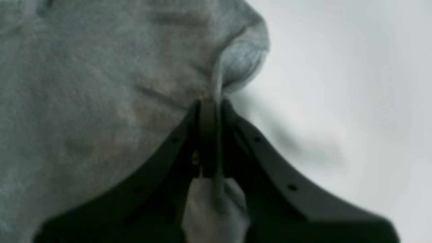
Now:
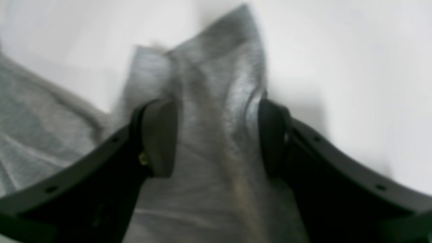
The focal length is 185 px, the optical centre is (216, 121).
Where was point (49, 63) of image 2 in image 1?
out of view
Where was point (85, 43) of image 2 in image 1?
out of view
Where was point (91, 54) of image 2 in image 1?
out of view
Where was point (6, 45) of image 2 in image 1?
out of view
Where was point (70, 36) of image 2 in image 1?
out of view
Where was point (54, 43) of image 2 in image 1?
out of view
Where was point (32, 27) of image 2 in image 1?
out of view
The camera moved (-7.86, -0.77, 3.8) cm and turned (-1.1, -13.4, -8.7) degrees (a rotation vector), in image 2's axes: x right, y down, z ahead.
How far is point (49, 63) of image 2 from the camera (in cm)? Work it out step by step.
Same point in image 1: out of view, so can't triangulate
Depth by eye ≈ 19.9 cm
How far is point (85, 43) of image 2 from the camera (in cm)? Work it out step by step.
Same point in image 1: out of view, so can't triangulate
Depth by eye ≈ 18.5 cm
